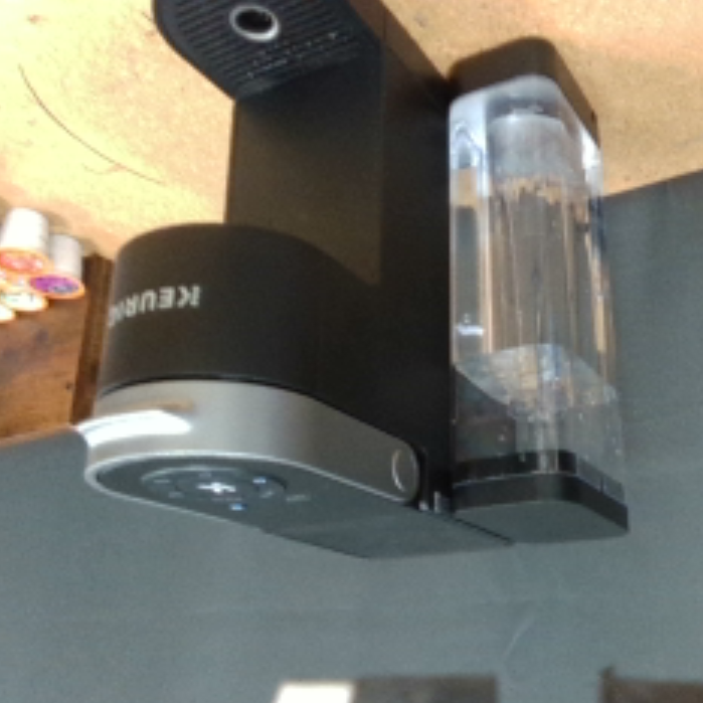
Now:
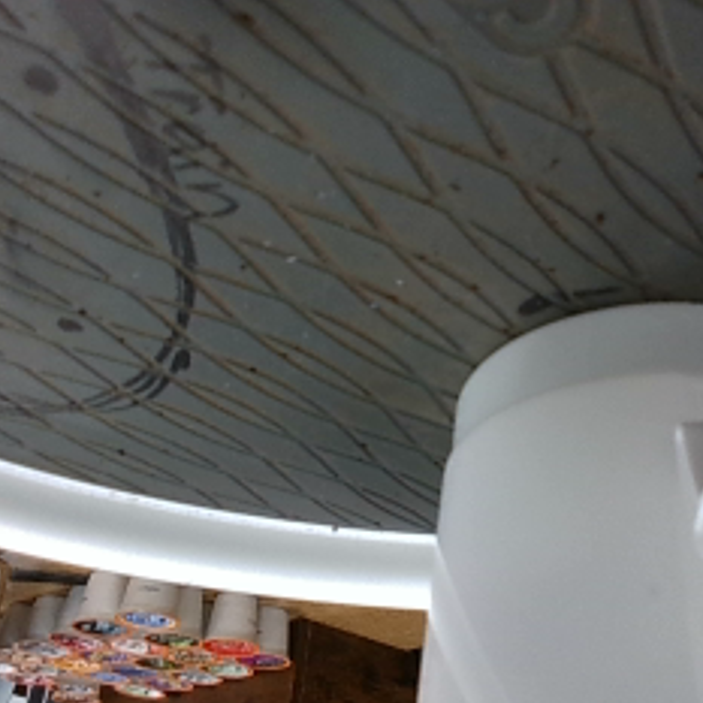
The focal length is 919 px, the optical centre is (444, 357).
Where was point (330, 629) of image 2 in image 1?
hidden
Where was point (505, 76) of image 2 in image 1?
out of view
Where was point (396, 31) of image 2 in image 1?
out of view
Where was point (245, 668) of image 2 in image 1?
[39, 298]
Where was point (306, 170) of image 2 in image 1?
out of view
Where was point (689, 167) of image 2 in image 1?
out of view
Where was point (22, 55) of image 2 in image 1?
out of view
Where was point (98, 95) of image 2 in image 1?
out of view
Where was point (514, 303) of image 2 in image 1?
out of view
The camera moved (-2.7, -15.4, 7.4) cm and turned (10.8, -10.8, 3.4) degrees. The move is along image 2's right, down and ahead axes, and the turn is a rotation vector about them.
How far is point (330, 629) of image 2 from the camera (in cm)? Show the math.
Match in image 1: hidden, so can't triangulate
Depth ~ 87.6 cm
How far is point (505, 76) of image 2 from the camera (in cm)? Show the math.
Match in image 1: out of view, so can't triangulate
Depth ~ 9.5 cm
